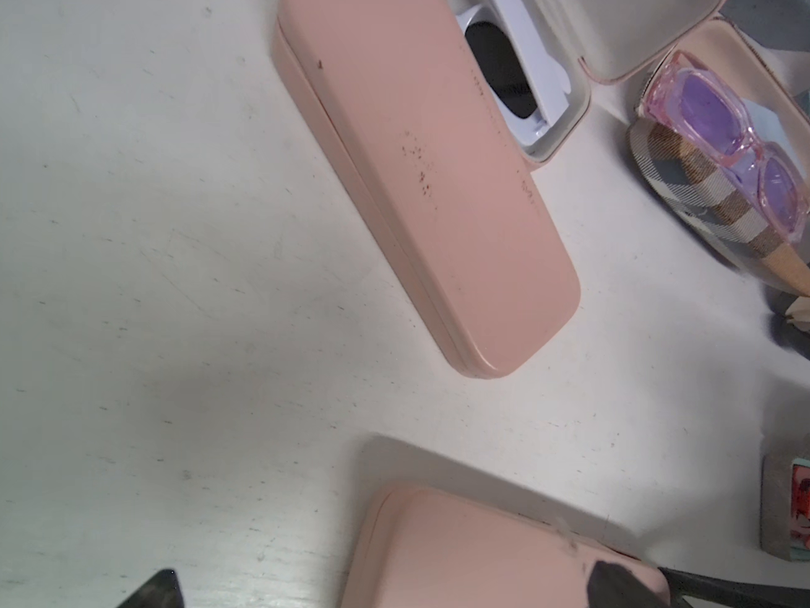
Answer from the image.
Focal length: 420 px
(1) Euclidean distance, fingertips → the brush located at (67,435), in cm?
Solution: brush not visible
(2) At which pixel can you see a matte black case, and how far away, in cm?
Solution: not in the image
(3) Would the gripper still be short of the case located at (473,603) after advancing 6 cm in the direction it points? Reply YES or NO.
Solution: NO
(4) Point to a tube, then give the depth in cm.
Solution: tube not found
